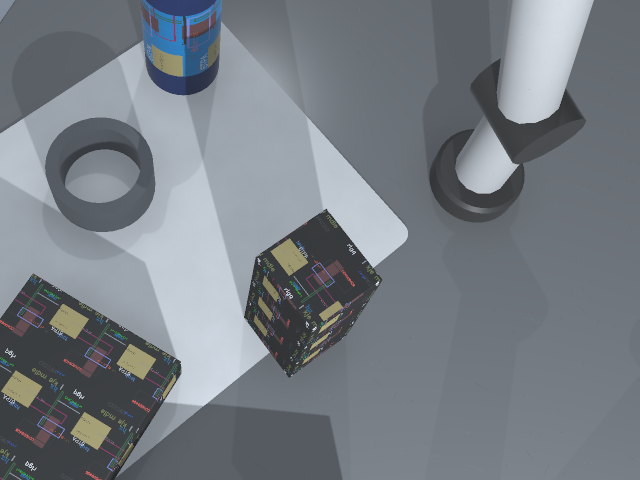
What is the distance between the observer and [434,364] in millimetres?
924

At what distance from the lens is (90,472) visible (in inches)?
31.38

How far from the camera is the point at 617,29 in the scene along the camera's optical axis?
1078mm

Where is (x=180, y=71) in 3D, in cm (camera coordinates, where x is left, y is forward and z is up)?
(13.7, 93.5, 16.6)

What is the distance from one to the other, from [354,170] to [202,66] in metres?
0.19

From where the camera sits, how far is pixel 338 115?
999mm

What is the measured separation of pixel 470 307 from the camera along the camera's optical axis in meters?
0.95

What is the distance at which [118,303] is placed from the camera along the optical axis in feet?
2.96

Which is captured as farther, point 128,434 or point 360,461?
point 360,461

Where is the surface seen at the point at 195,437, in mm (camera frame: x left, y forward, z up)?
(114, 874, -182)

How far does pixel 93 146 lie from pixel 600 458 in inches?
22.84

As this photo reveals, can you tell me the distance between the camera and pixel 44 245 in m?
0.91

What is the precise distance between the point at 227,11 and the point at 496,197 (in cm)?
35.0

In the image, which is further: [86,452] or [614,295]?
[614,295]

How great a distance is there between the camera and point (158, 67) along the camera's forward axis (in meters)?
0.94

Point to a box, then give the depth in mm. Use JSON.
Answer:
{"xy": [308, 292], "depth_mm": 729}

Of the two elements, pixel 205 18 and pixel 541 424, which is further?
pixel 541 424

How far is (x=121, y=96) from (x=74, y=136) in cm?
9.2
